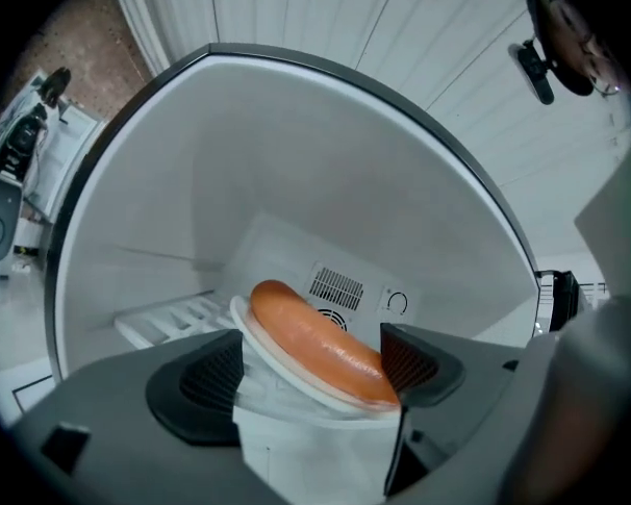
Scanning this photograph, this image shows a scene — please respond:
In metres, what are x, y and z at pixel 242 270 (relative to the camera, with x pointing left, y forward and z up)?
(0.110, 0.221, -0.027)

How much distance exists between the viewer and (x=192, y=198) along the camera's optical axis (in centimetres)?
8.8

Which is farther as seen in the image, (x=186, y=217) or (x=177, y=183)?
(x=186, y=217)

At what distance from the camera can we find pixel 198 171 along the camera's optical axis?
8.1cm

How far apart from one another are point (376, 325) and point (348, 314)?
0.059 metres

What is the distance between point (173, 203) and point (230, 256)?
13.4 cm

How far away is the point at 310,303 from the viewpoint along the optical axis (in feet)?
0.767

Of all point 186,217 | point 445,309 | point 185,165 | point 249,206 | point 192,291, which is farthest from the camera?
point 445,309

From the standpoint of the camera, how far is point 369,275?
0.257m

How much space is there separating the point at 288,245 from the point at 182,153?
184mm

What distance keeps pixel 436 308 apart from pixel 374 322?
0.115 m

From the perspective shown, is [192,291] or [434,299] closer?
[192,291]

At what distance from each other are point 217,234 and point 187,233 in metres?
0.041

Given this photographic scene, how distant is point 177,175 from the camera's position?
0.222 feet

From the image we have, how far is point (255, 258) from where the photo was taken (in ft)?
0.747

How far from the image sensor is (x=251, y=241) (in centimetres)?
22.7

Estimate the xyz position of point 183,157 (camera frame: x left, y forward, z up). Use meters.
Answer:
(0.075, 0.066, 0.054)

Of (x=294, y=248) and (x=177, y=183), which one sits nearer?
(x=177, y=183)

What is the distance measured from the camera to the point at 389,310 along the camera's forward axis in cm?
25.7

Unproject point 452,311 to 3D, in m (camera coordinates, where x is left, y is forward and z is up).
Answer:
(-0.218, 0.195, -0.095)

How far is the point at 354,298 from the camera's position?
0.249 meters

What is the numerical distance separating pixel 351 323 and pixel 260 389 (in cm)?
18.5

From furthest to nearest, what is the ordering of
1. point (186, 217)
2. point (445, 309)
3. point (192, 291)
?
point (445, 309)
point (192, 291)
point (186, 217)
